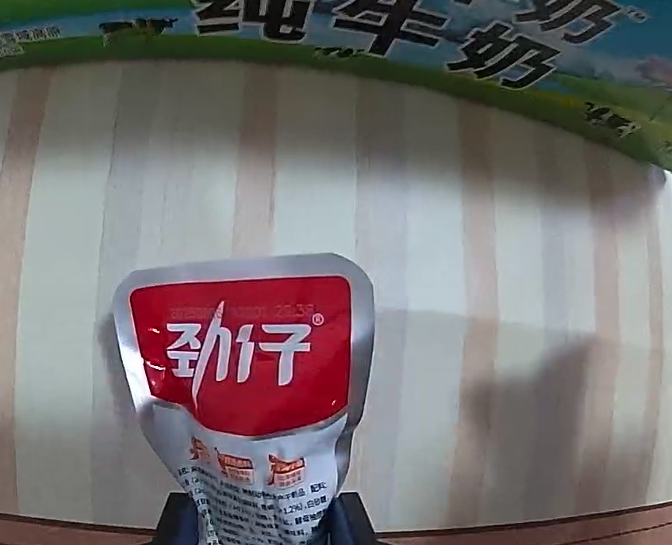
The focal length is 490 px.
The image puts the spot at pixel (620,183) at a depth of 232 millimetres.
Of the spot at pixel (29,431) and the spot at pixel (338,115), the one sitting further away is the spot at pixel (338,115).
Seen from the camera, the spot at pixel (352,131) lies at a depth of 197 millimetres.
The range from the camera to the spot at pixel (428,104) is 206 millimetres.
